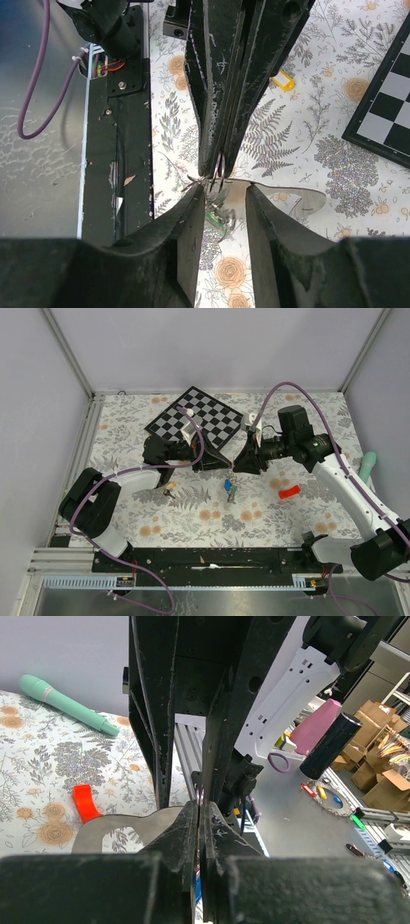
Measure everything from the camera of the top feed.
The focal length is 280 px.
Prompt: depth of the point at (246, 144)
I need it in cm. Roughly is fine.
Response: 43 centimetres

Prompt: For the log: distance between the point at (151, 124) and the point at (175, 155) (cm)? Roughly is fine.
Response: 8 centimetres

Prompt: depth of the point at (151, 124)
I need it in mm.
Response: 485 millimetres

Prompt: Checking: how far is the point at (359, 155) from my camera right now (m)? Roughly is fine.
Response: 0.37 metres

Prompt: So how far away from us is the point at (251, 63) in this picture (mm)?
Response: 120 millimetres

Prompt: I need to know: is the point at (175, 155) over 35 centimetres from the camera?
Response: yes

